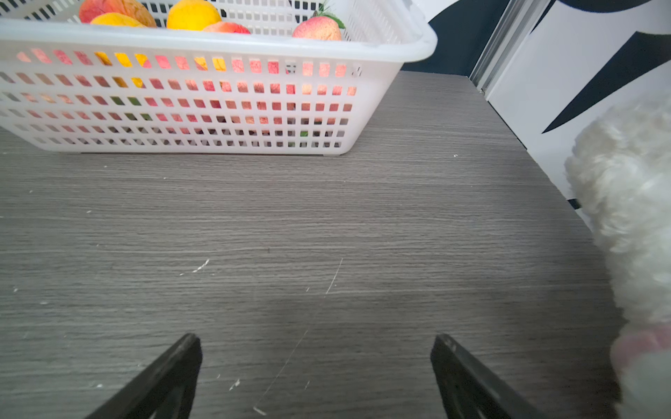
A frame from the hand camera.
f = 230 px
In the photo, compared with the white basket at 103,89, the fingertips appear lower.
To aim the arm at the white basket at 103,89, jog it 14.8cm to the left and 8.6cm up.
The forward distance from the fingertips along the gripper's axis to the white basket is 11.0cm.
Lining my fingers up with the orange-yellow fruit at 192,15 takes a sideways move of 11.5cm to the left.
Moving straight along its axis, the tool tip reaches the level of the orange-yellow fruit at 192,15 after 18.9cm.
